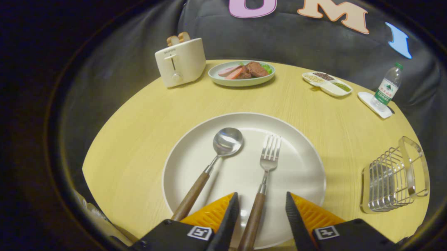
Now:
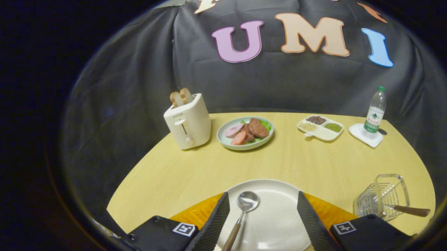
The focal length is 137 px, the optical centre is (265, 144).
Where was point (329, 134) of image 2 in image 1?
[337, 90]
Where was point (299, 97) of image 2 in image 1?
[308, 55]
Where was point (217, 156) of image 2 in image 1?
[204, 92]
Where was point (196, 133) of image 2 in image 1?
[186, 70]
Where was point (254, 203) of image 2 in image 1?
[236, 144]
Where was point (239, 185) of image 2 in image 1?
[222, 117]
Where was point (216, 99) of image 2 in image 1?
[217, 49]
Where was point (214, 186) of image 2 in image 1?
[193, 120]
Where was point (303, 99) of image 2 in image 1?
[312, 57]
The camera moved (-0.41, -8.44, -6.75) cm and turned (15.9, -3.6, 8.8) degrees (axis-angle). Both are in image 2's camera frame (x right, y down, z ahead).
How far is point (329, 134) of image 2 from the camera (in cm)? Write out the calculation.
Same point in image 1: (337, 90)
Lens distortion: too large to triangulate
Estimated depth ~ 46.9 cm
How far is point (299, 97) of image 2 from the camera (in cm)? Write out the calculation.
Same point in image 1: (308, 55)
Lens distortion: too large to triangulate
Estimated depth ~ 69.1 cm
